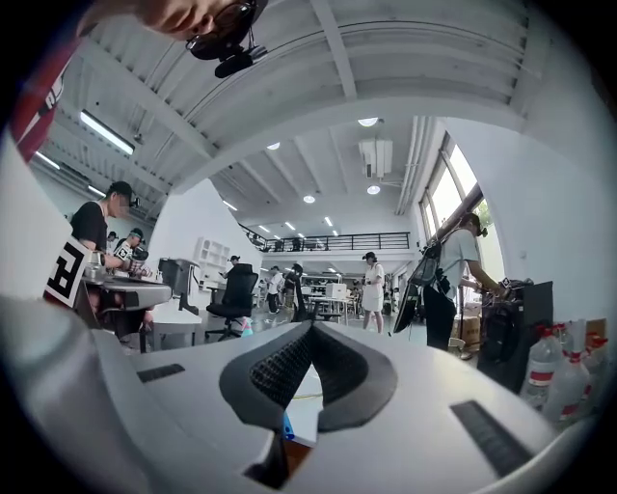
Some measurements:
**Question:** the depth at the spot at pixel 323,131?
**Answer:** The depth is 448.4 cm.

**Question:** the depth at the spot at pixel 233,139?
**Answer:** The depth is 160.3 cm.

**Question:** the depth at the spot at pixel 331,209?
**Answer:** The depth is 778.8 cm.

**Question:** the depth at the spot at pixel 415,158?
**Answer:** The depth is 377.9 cm.

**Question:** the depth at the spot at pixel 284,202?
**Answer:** The depth is 877.1 cm.

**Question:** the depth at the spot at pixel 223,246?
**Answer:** The depth is 437.8 cm.

